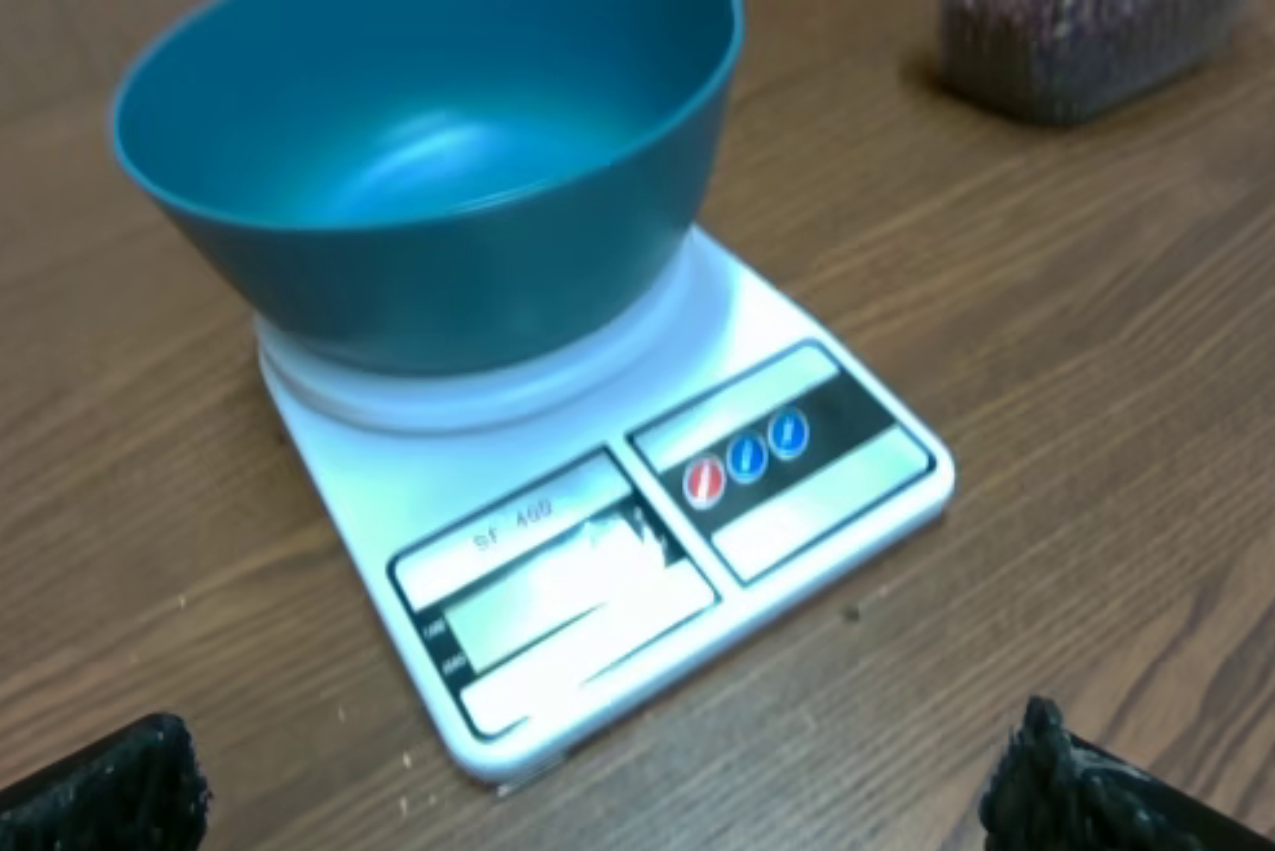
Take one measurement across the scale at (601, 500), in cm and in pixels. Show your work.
True size ≈ 15.2 cm
Edges: (357, 566), (827, 331)
Size in the image = sqrt((827 - 357)^2 + (566 - 331)^2) = 525 px
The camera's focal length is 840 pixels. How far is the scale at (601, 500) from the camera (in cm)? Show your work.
Depth = focal length * true size / size in the image = 840 * 15.2 / 525 = 24.3 cm
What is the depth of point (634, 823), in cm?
19.1
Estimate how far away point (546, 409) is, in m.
0.238
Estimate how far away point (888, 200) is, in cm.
33.4
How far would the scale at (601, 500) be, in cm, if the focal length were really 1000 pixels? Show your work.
Depth = focal length * true size / size in the image = 1000 * 15.2 / 525 = 29.0 cm
